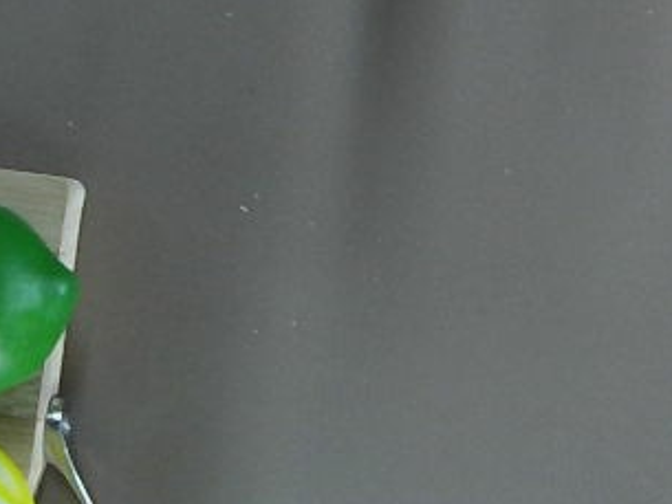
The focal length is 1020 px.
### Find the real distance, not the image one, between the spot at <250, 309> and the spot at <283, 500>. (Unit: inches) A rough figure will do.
Around 2 inches.

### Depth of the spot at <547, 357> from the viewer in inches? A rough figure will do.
Around 12 inches.

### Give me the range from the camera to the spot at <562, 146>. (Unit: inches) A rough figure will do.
Around 12 inches.

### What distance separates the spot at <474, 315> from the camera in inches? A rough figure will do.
Around 12 inches.

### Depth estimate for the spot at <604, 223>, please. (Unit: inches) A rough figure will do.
Around 12 inches.

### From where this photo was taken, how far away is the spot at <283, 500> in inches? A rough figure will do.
Around 12 inches.

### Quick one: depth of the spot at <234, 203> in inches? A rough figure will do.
Around 12 inches.

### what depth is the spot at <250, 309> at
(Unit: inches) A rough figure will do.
Around 12 inches.

